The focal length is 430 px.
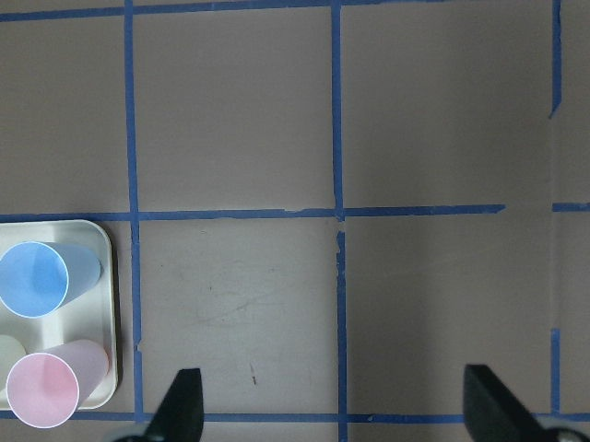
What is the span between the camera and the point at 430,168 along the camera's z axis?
48.2cm

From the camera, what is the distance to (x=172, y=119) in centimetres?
49.5

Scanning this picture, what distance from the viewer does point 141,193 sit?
0.50 meters

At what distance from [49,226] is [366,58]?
1.366ft

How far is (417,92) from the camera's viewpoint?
0.48 meters

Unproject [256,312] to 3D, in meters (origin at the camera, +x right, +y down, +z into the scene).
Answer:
(-0.047, 0.105, 0.496)

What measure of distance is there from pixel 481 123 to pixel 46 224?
1.686 feet

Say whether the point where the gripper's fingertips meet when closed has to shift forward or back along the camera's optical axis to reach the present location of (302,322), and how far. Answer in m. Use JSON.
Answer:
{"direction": "forward", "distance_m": 0.334}

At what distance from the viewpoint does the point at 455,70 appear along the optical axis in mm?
477

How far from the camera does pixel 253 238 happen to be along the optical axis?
1.621 feet

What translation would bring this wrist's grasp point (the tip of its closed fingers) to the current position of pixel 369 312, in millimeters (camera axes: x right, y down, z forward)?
(70, 46, 330)

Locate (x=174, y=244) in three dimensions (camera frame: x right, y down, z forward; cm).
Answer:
(-14.3, 2.5, 49.9)

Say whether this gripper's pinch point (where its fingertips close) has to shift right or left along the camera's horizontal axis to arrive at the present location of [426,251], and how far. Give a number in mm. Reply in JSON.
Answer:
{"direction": "right", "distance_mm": 134}

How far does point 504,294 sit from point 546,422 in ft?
0.51

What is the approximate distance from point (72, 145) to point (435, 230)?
0.43 meters

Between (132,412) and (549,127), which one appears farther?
(132,412)

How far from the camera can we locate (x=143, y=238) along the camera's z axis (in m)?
0.50

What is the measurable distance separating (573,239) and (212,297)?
41.4cm

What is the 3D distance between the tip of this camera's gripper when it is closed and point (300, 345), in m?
0.34

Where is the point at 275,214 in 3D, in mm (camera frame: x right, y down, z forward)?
(-26, -10, 492)

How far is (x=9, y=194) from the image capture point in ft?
1.66

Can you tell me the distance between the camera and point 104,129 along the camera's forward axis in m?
0.50
